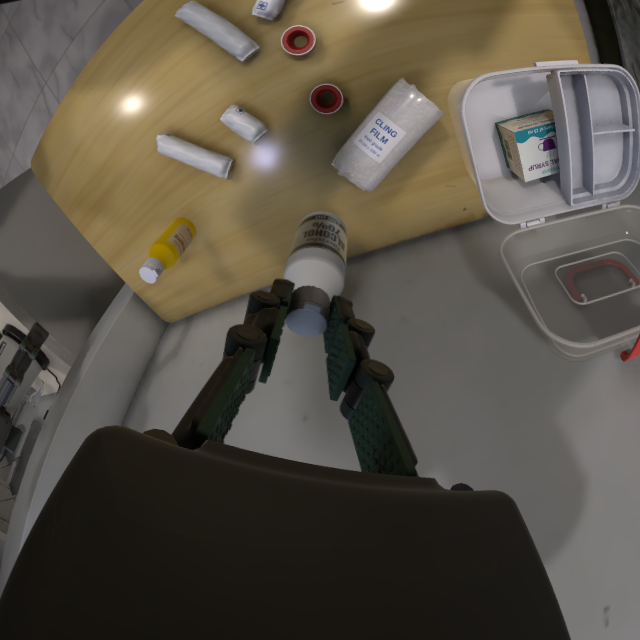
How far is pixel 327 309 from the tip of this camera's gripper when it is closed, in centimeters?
1.4

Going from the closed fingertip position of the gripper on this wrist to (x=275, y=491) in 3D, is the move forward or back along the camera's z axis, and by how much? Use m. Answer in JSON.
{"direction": "back", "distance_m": 0.131}

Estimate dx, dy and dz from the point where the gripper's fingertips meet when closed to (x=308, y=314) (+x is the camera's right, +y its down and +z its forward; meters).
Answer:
(0.000, -0.003, -0.002)

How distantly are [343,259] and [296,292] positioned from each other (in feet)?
0.15

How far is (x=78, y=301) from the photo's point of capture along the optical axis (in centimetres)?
61.4

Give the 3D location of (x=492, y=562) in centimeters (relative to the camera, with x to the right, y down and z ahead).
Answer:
(3.1, 4.3, 3.3)

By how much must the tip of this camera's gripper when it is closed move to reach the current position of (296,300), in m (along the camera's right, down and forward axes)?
(-0.007, -0.011, 0.002)

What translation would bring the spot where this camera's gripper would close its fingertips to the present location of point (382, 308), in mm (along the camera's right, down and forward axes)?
(74, -12, 141)

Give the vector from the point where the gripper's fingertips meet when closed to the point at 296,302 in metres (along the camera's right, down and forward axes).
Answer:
(-0.007, -0.010, 0.000)

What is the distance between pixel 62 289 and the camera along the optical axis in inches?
22.48

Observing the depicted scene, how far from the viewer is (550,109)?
194 millimetres

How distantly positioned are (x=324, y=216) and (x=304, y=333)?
3.93 inches

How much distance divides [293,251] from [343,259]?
35 millimetres

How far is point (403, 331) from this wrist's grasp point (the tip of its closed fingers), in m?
0.14

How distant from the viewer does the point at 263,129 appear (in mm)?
262

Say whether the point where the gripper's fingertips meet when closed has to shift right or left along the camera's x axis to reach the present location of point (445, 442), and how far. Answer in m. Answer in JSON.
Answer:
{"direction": "right", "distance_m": 0.099}

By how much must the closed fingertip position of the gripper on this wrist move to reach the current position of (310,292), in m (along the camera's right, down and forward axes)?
(0.001, -0.016, 0.004)

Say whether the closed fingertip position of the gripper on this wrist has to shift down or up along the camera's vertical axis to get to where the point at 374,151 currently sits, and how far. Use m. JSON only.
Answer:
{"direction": "up", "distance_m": 0.155}

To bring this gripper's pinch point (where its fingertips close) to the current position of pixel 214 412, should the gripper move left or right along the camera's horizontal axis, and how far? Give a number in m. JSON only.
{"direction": "left", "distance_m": 0.021}

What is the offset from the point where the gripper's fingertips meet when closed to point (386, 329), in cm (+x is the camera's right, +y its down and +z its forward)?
(7.4, 1.0, 11.9)
